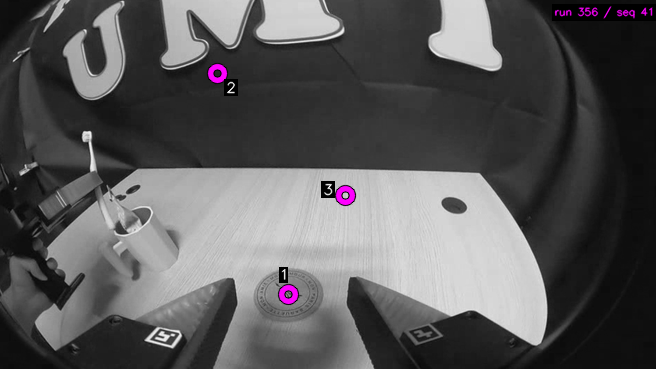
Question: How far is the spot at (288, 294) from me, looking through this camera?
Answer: around 251 millimeters

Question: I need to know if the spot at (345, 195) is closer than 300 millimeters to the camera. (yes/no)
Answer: no

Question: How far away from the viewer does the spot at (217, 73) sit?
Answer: around 347 millimeters

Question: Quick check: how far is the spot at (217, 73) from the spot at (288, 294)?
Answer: around 448 millimeters

